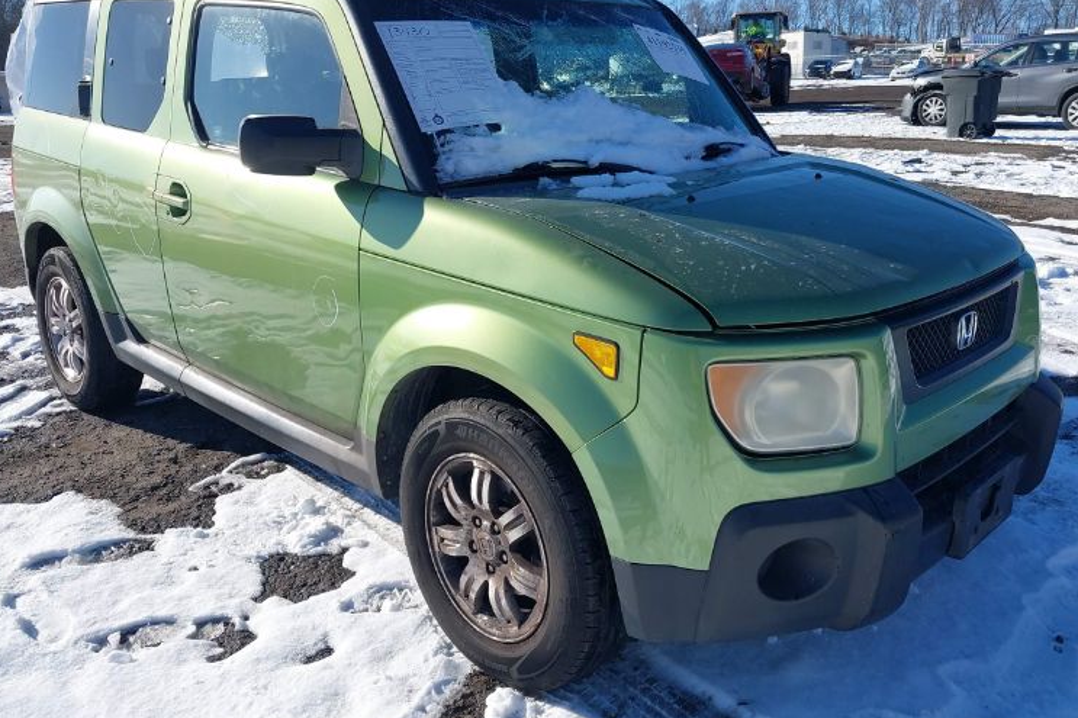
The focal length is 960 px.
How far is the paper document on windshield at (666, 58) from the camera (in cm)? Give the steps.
Endpoints: (634, 25), (708, 84)
True span ≈ 37.5 cm
Apparent span = √((708 - 634)² + (84 - 25)²) = 95 px
Distance = focal length · true span / apparent span = 960 · 37.5 / 95 = 378.9 cm
